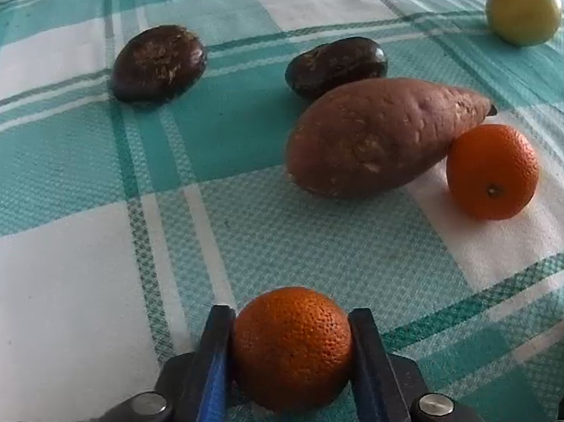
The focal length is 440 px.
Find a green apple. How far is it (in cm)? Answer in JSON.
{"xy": [523, 9], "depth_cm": 21.9}
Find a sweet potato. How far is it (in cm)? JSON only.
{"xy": [379, 135], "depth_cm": 13.3}
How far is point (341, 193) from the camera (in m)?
0.142
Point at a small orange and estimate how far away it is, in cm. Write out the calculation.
Pixel: (291, 348)
Edge pixels: (232, 350), (354, 350)
Size in the image = 354 - 232 = 122 px
Physical size ≈ 2.9 cm
Depth = focal length * physical size / size in the image = 440 * 2.9 / 122 = 10.5 cm
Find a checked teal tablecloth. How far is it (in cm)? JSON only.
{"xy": [149, 250], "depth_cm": 14.3}
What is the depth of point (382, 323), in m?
0.129
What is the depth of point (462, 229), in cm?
15.0
